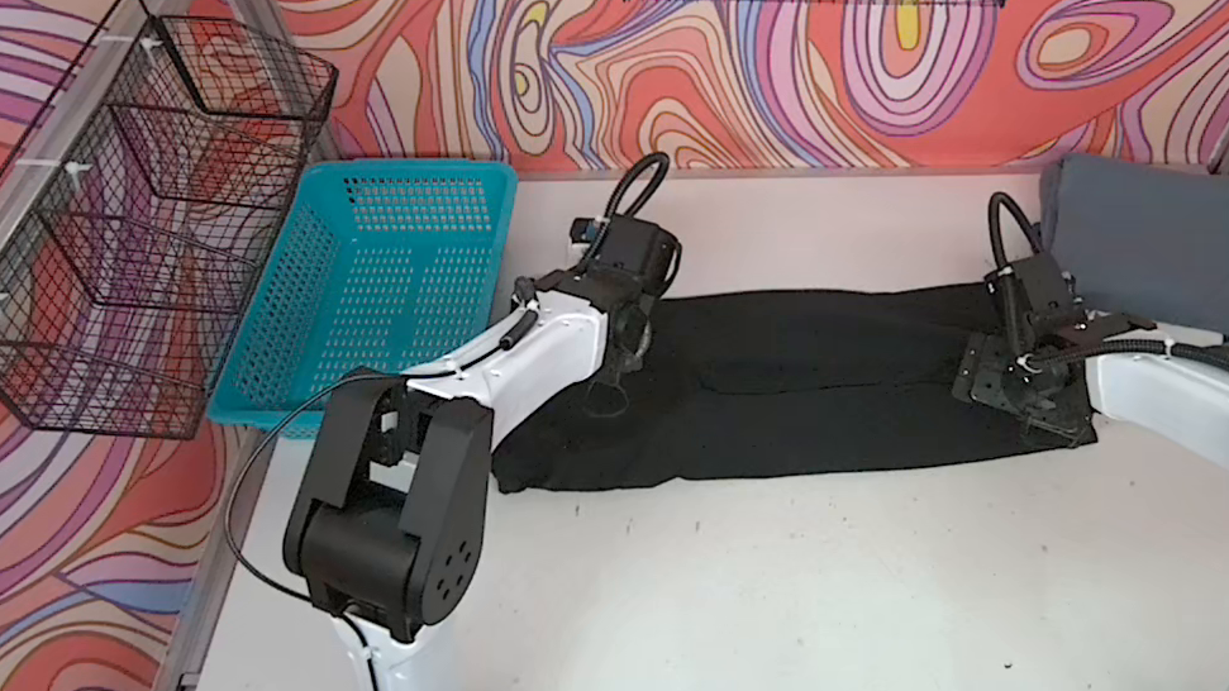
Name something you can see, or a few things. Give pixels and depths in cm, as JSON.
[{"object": "black t shirt", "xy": [746, 379], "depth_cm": 102.2}]
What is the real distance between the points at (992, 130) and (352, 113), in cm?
84.6
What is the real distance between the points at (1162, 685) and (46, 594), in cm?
94.1
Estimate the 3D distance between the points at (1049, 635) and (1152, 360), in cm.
35.2
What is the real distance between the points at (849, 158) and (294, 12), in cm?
71.5
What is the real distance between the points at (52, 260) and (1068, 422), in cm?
86.5
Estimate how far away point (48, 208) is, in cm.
68.7
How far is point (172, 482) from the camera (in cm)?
90.3
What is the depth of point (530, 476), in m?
0.928
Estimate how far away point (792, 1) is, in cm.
110.7
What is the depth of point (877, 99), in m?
1.212
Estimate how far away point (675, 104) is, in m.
1.211
